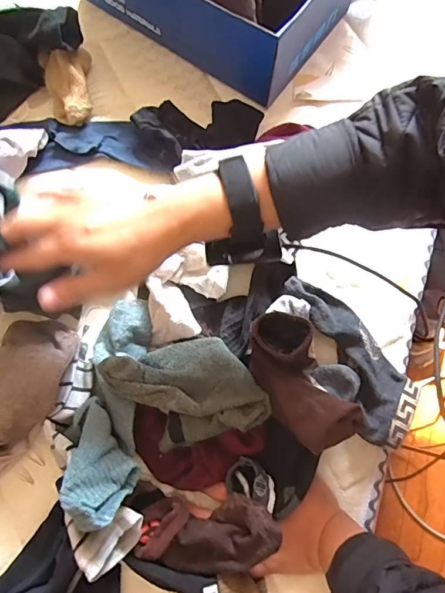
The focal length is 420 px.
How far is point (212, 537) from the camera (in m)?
0.382
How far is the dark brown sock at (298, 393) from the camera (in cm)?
42.2
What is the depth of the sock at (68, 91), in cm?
52.3
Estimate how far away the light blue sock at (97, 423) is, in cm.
41.3
